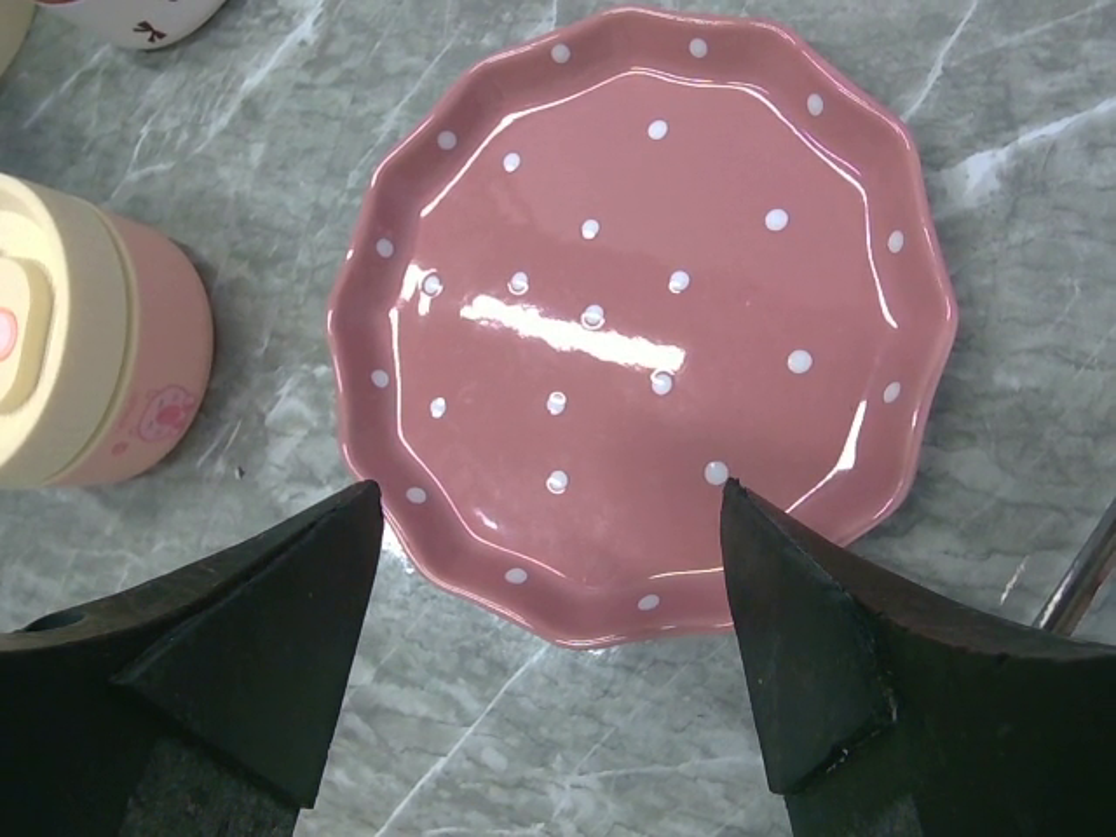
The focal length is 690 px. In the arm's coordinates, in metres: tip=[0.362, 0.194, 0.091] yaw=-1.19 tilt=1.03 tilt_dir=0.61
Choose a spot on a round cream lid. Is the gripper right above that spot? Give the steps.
Round cream lid: at (63, 283)
Spot straight below the gripper: (634, 498)
Error right in the image ≈ -0.180 m
Error up in the image ≈ 0.071 m
Image right, in the arm's axes = (cos(yaw), sin(yaw)) = (cos(-1.19), sin(-1.19)) = (0.372, -0.928)
Image up, in the arm's axes = (-sin(yaw), cos(yaw)) = (0.928, 0.372)
Move = error right × image right + error up × image up = -0.180 × (0.372, -0.928) + 0.071 × (0.928, 0.372) = (-0.001, 0.193) m
Goal = tip + move = (0.362, 0.194) + (-0.001, 0.193) = (0.361, 0.387) m
Distance to move = √((-0.001)² + 0.193²) = 0.193 m
Lined up (within 0.02 m)? 0.193 ≥ 0.02, so no
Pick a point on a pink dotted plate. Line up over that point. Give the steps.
Pink dotted plate: at (646, 274)
Spot straight below the gripper: (634, 498)
Error right in the image ≈ 0.005 m
Error up in the image ≈ 0.071 m
Image right, in the arm's axes = (cos(yaw), sin(yaw)) = (cos(-1.19), sin(-1.19)) = (0.372, -0.928)
Image up, in the arm's axes = (-sin(yaw), cos(yaw)) = (0.928, 0.372)
Move = error right × image right + error up × image up = 0.005 × (0.372, -0.928) + 0.071 × (0.928, 0.372) = (0.068, 0.022) m
Goal = tip + move = (0.362, 0.194) + (0.068, 0.022) = (0.430, 0.216) m
Distance to move = √(0.068² + 0.022²) = 0.071 m
Lined up to begin with (within 0.02 m)? 0.071 ≥ 0.02, so no
